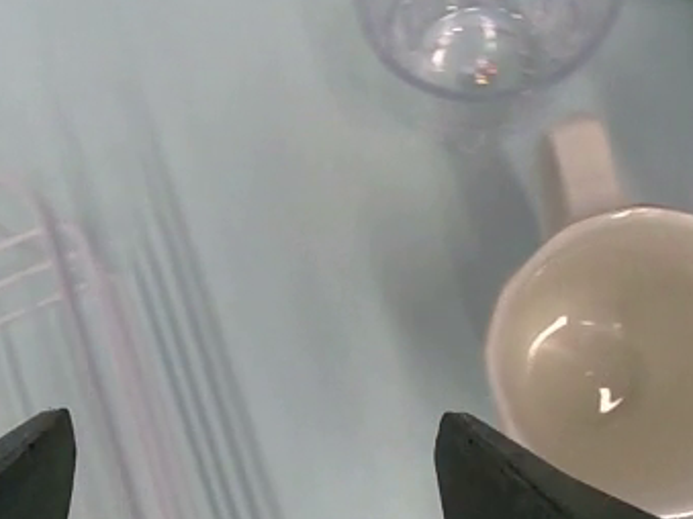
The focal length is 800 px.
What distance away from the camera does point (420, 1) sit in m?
0.354

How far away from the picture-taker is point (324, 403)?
33.5 cm

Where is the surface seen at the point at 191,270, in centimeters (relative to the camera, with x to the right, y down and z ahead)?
(-6.9, 0.5, 35.0)

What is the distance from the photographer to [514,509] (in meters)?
0.105

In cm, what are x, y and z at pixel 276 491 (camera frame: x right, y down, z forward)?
(-2.9, 9.9, 33.2)

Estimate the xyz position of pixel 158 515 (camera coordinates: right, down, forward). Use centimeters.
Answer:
(-8.3, 11.3, 33.8)

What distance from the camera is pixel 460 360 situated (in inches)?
13.02

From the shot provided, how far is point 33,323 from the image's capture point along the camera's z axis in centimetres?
35.7

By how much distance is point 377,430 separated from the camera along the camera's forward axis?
1.085 ft

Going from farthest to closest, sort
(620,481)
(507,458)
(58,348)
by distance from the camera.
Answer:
1. (58,348)
2. (620,481)
3. (507,458)

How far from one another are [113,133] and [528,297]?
8.55 inches

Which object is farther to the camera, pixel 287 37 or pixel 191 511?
pixel 287 37

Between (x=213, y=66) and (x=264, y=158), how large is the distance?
4.9 cm

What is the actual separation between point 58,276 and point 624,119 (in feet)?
0.814

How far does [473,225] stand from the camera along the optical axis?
33.8cm

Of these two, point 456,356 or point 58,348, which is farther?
point 58,348

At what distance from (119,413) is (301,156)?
0.139 metres

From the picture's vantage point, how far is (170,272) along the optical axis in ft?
1.154

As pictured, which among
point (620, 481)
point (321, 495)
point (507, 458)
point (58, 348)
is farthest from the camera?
point (58, 348)

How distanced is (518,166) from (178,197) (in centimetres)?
14.5

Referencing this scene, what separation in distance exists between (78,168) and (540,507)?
31.4cm

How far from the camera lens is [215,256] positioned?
0.350 meters

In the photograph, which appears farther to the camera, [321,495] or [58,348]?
[58,348]
